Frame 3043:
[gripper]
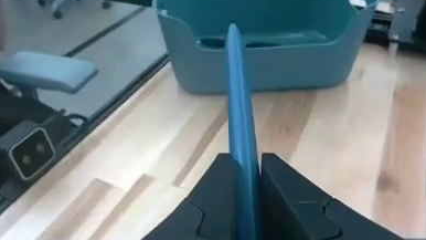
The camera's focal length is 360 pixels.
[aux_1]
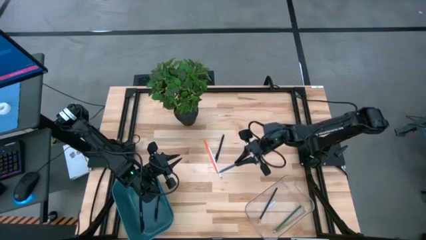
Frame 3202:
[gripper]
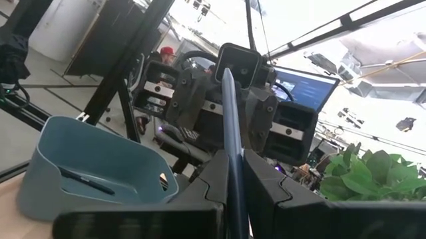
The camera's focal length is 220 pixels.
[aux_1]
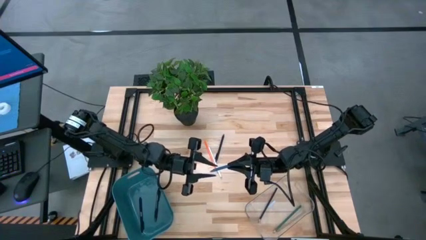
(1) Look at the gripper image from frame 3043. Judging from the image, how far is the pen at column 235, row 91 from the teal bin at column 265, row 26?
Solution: about 47.8cm
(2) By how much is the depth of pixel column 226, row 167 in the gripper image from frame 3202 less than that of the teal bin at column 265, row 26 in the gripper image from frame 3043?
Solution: 49.6cm
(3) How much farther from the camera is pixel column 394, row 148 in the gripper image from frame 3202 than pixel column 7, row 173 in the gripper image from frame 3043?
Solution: 339.6cm
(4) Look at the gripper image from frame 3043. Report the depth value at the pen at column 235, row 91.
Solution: about 13.0cm
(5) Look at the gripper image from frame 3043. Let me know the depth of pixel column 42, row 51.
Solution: about 241.8cm
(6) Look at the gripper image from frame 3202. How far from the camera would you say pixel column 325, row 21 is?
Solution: about 244.0cm
